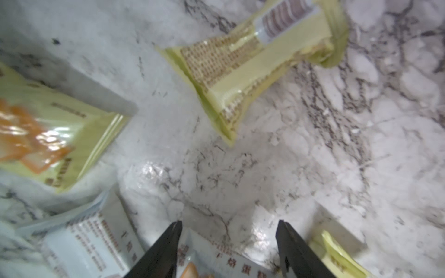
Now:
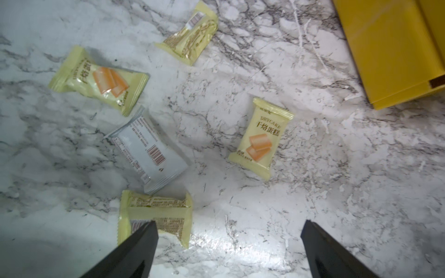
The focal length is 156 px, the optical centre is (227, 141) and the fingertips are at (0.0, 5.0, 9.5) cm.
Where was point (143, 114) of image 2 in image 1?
[104, 204]
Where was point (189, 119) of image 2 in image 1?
[196, 219]
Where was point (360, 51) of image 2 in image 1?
out of view
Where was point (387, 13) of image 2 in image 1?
out of view
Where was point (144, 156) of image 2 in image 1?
out of view
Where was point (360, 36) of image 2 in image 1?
out of view
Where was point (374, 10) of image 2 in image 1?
out of view
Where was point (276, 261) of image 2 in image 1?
out of view
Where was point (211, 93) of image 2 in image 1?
[252, 184]
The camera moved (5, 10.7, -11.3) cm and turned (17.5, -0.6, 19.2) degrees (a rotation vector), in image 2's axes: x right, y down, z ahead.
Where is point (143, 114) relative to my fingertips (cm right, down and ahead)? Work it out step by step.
In image 1: (104, 204)
Lens distortion: small
Corrected for the turn = (104, 204) rotated by (-17.5, 0.6, -19.2) degrees = (119, 318)
Shift in y = 318 − 114 = 204 px
Pixels from centre = 318 − 141 = 177 px
Depth = (focal length × move down − pixels from centre × move ahead) / shift = (156 × 10.7 − 177 × (-11.3)) / 204 = (1669.2 − (-2000.1)) / 204 = 3669.3 / 204 = 18.0 cm
Right of the camera ≈ -9.8 cm
Down from the camera ≈ -3.0 cm
Offset = (right, down, depth) − fingertips = (-9.8, -3.0, 18.0) − (0.0, 5.0, 9.5) = (-9.8, -8.0, 8.5) cm
If I closed now, would that point be between the fingertips? no
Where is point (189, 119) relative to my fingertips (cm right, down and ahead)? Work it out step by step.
In image 1: (196, 219)
Lens distortion: small
Corrected for the turn = (196, 219) rotated by (-17.5, 0.6, -19.2) degrees = (234, 299)
Shift in y = 299 − 119 = 180 px
Pixels from centre = 299 − 141 = 158 px
Depth = (focal length × move down − pixels from centre × move ahead) / shift = (156 × 10.7 − 158 × (-11.3)) / 180 = (1669.2 − (-1785.4)) / 180 = 3454.6 / 180 = 19.2 cm
Right of the camera ≈ -4.7 cm
Down from the camera ≈ -2.5 cm
Offset = (right, down, depth) − fingertips = (-4.7, -2.5, 19.2) − (0.0, 5.0, 9.5) = (-4.7, -7.5, 9.7) cm
If I closed now, would that point be between the fingertips? no
